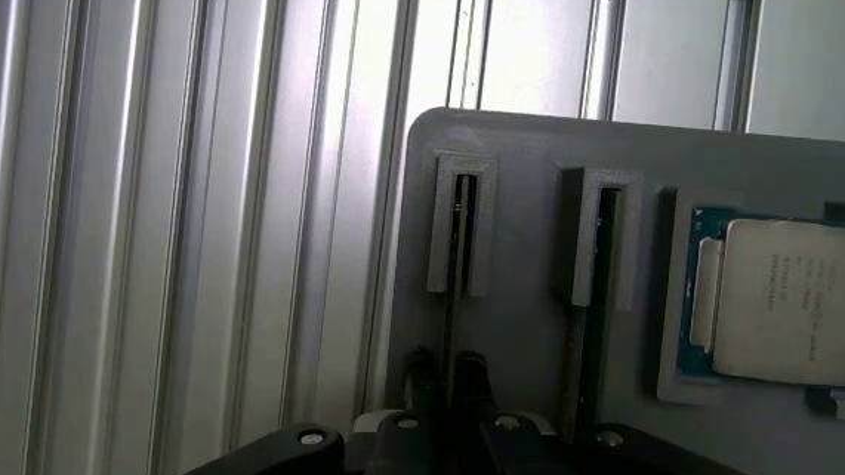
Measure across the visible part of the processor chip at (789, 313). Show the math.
Real size ≈ 4.2 cm
Edges: (782, 380), (800, 222)
Size in pixels = √((800 − 782)² + (380 − 222)²) = 159 px
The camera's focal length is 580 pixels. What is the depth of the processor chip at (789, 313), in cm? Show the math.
Depth = focal length × real size ÷ size in pixels = 580 × 4.2 ÷ 159 = 15.3 cm
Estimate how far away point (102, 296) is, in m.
0.180
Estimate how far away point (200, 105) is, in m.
0.180
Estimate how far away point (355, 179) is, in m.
0.176
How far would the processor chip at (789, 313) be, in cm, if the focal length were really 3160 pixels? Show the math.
Depth = focal length × real size ÷ size in pixels = 3160 × 4.2 ÷ 159 = 83.5 cm
